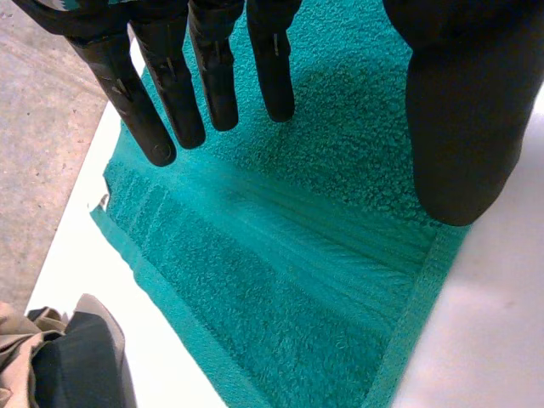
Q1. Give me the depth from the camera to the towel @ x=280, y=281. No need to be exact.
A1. 15 centimeters

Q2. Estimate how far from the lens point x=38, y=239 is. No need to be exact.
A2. 49 centimeters

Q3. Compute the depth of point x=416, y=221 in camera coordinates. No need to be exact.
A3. 11 centimeters

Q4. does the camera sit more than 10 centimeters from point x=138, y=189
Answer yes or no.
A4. Yes

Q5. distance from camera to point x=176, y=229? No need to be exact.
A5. 22 centimeters

